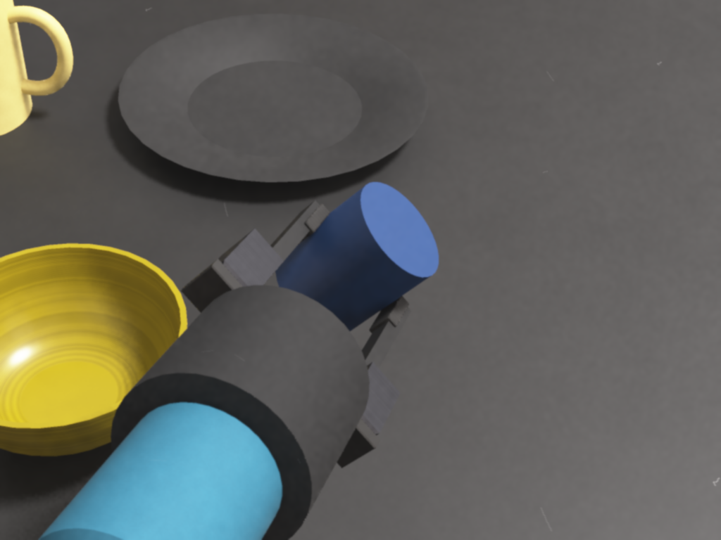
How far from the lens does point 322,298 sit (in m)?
0.464

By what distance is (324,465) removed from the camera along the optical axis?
1.145 ft

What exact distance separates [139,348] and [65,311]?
1.84 inches

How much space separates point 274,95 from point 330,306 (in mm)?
340

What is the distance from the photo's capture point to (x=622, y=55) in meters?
0.842

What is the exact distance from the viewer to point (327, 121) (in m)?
0.751

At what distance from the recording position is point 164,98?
753mm

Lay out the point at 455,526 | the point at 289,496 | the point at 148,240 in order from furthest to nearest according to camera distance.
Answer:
the point at 148,240
the point at 455,526
the point at 289,496

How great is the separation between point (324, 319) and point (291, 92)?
428 mm

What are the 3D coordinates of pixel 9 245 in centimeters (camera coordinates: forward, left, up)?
(64.6, 20.8, 1.4)

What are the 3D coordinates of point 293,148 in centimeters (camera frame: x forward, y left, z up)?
(72.6, 4.4, 8.1)

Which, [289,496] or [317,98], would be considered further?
[317,98]

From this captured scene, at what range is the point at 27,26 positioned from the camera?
83.8 cm

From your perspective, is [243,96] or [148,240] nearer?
[148,240]

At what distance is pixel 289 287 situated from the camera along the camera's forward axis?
47.0 cm

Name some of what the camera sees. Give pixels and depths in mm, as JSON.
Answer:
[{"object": "bowl", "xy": [77, 342], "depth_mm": 580}]

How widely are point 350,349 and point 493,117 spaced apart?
42.8 cm

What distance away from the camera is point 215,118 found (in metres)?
0.748
